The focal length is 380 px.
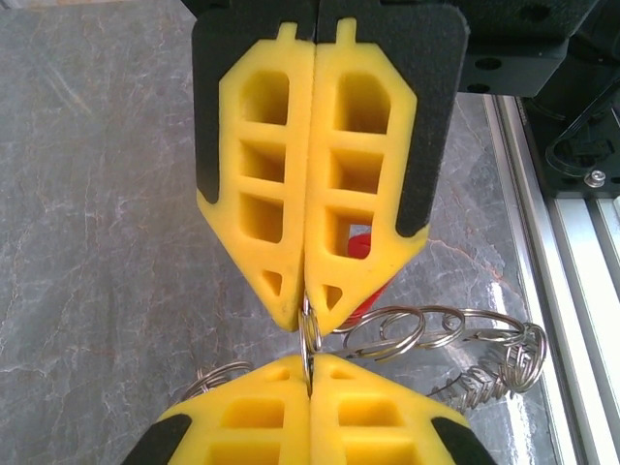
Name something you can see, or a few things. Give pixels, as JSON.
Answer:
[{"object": "springy coil", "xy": [484, 381]}, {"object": "keyring", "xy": [310, 337]}, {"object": "red key", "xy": [359, 312]}]

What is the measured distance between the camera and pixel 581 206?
293 millimetres

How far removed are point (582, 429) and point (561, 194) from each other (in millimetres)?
166

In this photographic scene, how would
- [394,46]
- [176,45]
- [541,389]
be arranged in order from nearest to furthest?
[394,46] < [541,389] < [176,45]

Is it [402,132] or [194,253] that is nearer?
[402,132]

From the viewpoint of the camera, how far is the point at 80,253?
0.326 meters

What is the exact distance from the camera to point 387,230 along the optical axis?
7.5 centimetres

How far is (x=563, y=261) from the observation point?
274 millimetres

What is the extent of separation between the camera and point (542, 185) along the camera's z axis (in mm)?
303

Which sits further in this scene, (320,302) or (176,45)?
(176,45)

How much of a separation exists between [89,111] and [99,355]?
0.924ft

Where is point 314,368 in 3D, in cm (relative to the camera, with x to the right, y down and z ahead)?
(0.2, 2.9, 8.2)

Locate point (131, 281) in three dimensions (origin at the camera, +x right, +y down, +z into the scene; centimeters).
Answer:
(-14.0, 3.9, 30.6)

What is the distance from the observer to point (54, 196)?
1.193 ft

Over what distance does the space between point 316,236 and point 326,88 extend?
0.096ft

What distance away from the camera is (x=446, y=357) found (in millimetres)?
250

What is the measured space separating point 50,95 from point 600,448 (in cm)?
59.5

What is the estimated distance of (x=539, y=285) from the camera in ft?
0.884
